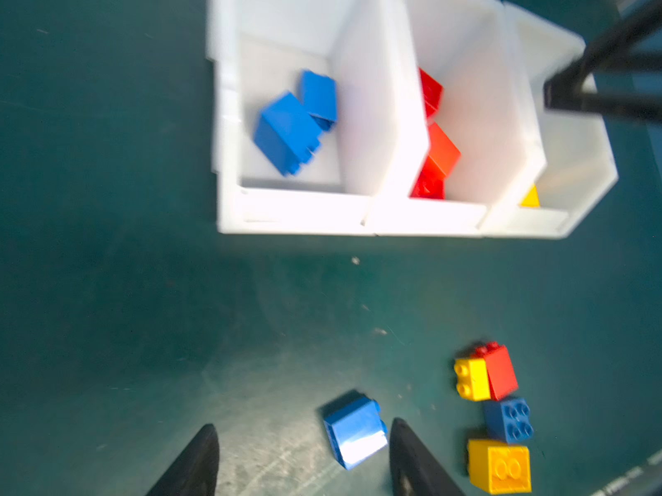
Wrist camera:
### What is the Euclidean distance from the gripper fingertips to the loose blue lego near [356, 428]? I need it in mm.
approximately 128 millimetres

